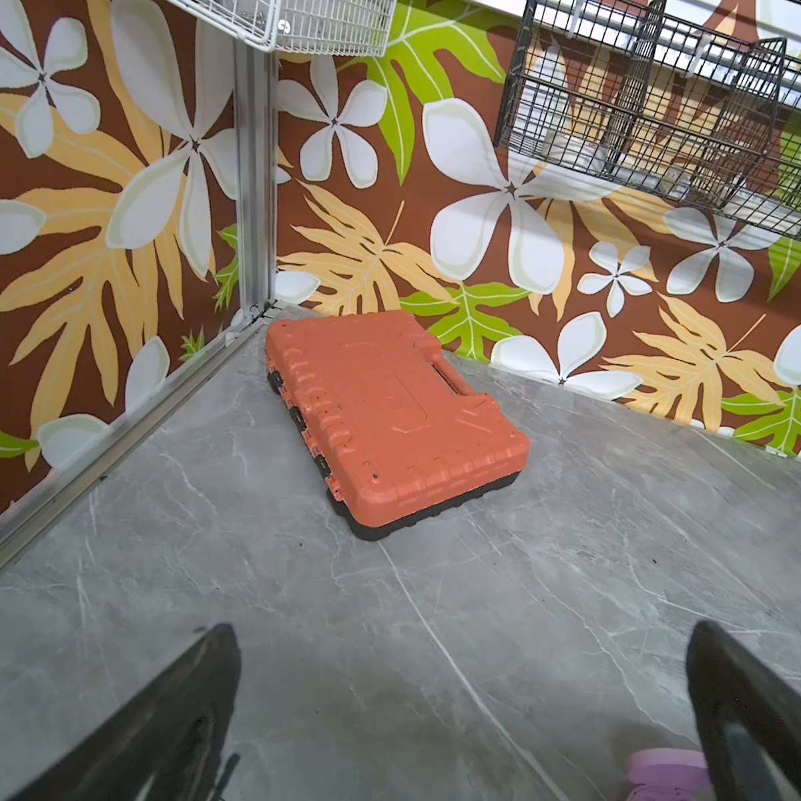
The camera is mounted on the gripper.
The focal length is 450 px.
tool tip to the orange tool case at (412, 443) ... 317mm
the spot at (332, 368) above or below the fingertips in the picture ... above
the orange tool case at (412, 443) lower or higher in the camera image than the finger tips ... higher
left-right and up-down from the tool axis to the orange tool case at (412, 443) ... left by 39mm, then down by 131mm
